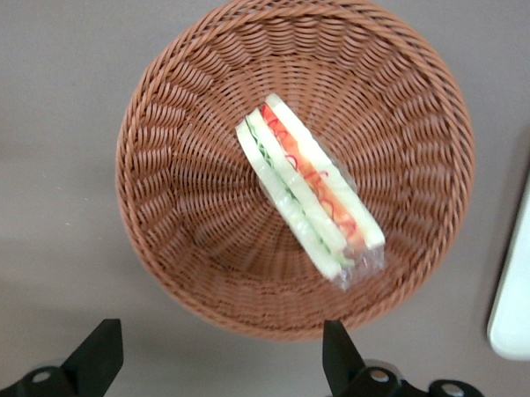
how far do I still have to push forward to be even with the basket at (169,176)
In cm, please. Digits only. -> 17.3
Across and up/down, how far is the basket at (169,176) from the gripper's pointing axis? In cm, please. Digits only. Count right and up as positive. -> [-6.4, 6.2]
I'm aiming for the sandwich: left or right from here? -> right
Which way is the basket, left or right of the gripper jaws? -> left
